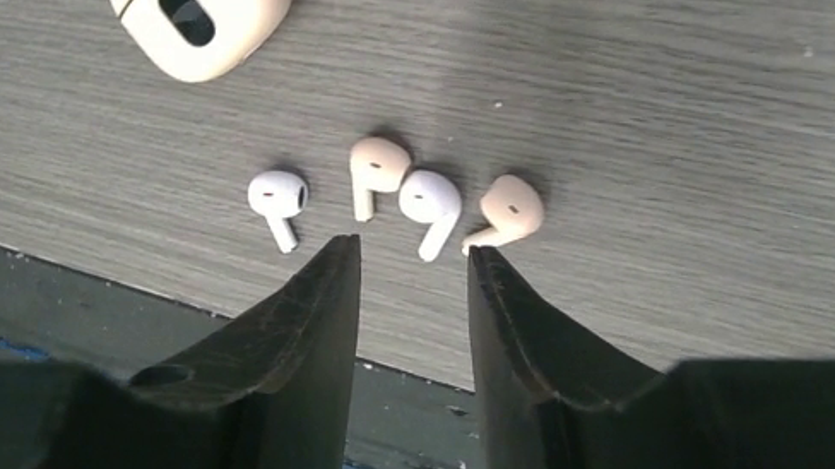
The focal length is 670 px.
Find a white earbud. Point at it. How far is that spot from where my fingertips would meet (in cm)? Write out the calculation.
Where the fingertips would meet: at (411, 265), depth ≈ 14.9 cm
White earbud: at (430, 201), depth ≈ 19.3 cm
Forward = object depth - fingertip depth = 19.3 - 14.9 = 4.4 cm
Right of the fingertips ≈ 0.5 cm
Down from the fingertips ≈ -1.3 cm
Total distance = √(forward² + right² + down²) = √(4.4² + 0.5² + (-1.3)²) = 4.6 cm
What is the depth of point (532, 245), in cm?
19.9
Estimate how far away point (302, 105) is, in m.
0.206
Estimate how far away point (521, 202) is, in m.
0.182
